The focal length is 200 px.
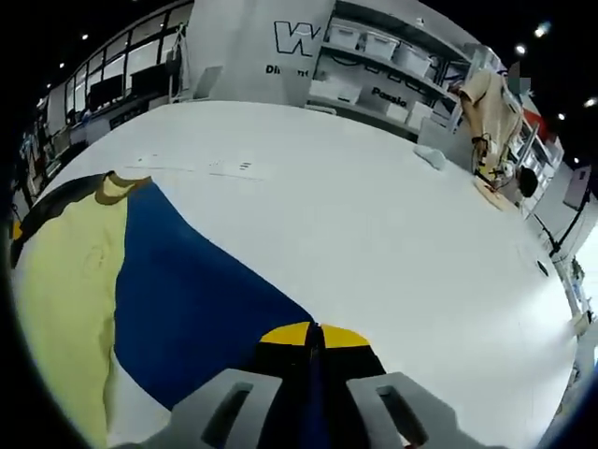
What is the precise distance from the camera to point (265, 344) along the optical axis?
81mm

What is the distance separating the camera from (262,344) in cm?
8.0

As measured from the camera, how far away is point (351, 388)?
49 millimetres

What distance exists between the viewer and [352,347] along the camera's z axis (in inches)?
3.12

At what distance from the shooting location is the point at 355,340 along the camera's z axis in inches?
3.33

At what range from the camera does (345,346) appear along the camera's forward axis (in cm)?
8.1

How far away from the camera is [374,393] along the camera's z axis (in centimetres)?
4.5

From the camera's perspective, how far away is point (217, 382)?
48mm

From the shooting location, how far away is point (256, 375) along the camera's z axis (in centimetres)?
5.6
